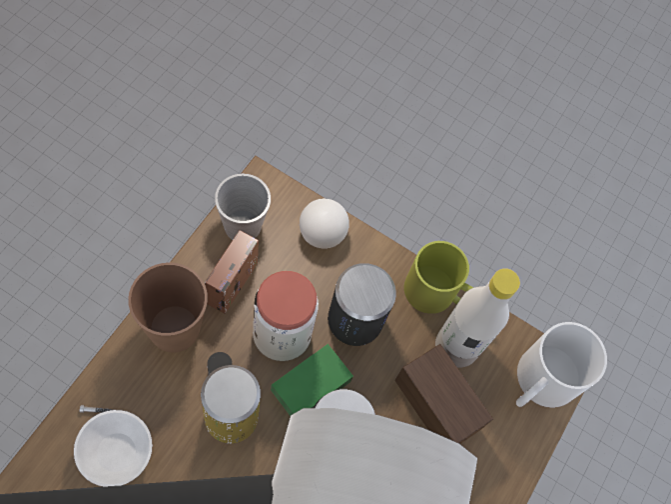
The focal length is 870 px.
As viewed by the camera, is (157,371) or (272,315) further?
(157,371)

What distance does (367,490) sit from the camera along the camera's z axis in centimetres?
40.3

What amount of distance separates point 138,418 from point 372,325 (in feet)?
0.989

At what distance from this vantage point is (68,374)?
1.776 m

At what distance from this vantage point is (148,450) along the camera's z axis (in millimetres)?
1028

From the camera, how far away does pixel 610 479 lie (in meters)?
1.801

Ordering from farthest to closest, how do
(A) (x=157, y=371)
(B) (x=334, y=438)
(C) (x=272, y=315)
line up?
(A) (x=157, y=371) → (C) (x=272, y=315) → (B) (x=334, y=438)

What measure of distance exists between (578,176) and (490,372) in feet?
3.546

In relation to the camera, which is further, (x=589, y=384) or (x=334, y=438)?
(x=589, y=384)

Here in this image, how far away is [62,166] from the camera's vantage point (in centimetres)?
196.1

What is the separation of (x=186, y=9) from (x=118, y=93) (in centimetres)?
29.3

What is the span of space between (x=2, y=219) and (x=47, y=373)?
0.367 m

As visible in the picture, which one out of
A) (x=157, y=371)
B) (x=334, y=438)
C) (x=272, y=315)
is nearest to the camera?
(x=334, y=438)

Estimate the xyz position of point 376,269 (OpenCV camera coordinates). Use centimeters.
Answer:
(5.1, 2.1, 106.0)

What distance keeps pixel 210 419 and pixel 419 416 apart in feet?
0.908

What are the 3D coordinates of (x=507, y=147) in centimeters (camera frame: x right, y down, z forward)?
(41.8, -25.3, 210.2)

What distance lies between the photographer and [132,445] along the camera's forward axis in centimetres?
105.1

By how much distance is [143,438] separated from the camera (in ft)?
3.424

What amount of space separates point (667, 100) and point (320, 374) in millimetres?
1518

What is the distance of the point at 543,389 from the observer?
3.547 ft

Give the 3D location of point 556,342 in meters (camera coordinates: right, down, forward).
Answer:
(0.291, 0.119, 1.139)

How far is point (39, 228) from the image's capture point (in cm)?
189.6
